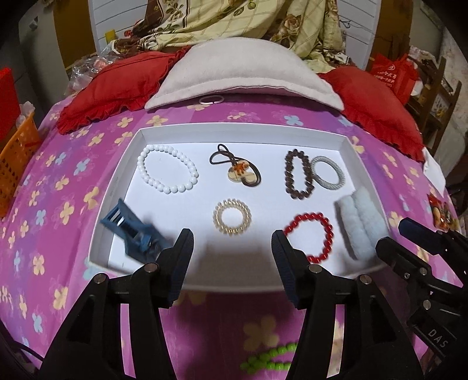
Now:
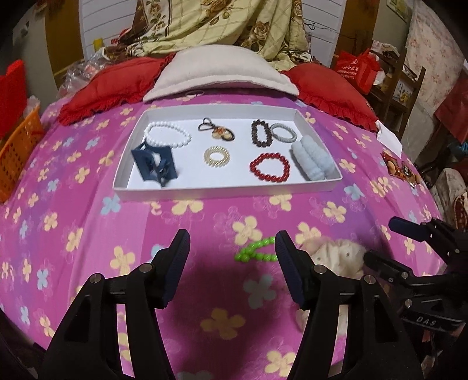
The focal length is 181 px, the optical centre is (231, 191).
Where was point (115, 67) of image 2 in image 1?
[118, 64]
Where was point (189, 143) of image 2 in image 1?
[195, 186]
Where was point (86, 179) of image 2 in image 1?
[69, 220]
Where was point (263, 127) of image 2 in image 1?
[301, 162]
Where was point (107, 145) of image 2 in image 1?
[95, 173]
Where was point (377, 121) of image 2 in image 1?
[424, 149]
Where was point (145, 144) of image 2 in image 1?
[118, 211]
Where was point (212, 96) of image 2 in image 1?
[234, 105]
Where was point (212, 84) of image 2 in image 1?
[234, 88]
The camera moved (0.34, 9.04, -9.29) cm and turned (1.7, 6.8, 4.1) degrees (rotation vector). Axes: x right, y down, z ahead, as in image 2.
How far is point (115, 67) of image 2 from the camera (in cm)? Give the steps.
In image 1: (118, 64)
Lens distortion: too large to triangulate
Depth ≈ 39.2 cm
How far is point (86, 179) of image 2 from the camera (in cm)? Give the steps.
In image 1: (69, 220)
Lens distortion: too large to triangulate
Depth ≈ 24.8 cm
